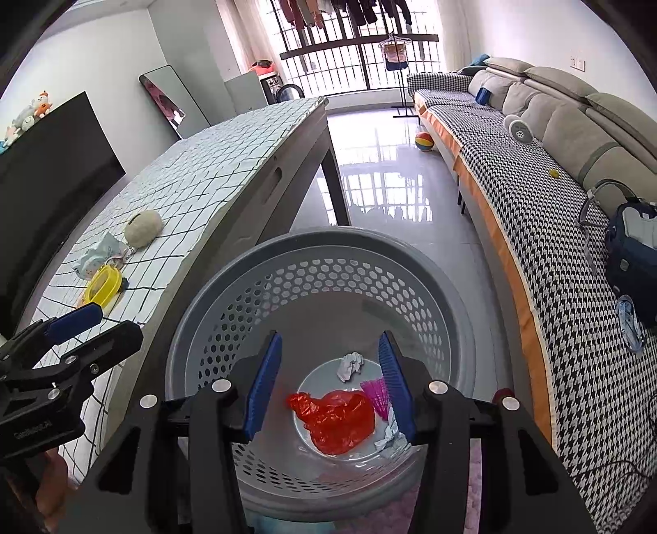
Please report the distance between the lens and the crumpled white paper seen at (349, 366). (Unit: inches)
Answer:
15.7
Depth estimate for the grey perforated basket seen at (320, 247), please. (Unit: inches)
Answer:
10.6
Find the distance between the pink wrapper seen at (376, 397) and the camera. (Unit: inches)
Answer:
13.3
How far is the red plastic bag seen at (337, 419) from where the picture was taken (inches)?
Answer:
11.7
Please report the distance between the lens and the surface at (164, 305). (Unit: inches)
Answer:
8.1
